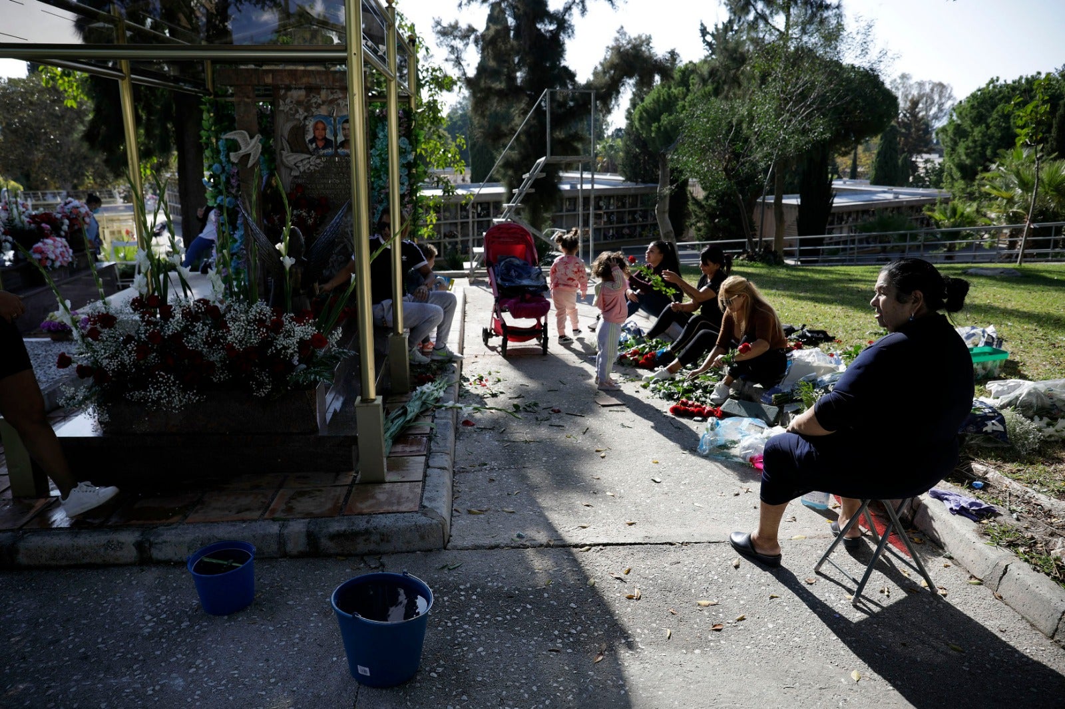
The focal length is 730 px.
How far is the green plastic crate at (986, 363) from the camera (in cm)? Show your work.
Endpoints: (970, 354), (1008, 354)
Actual size ~ 35.0 cm
Size in pixels = 1008 - 970 = 38 px
Depth = focal length * actual size / size in pixels = 730 * 35.0 / 38 = 672.4 cm
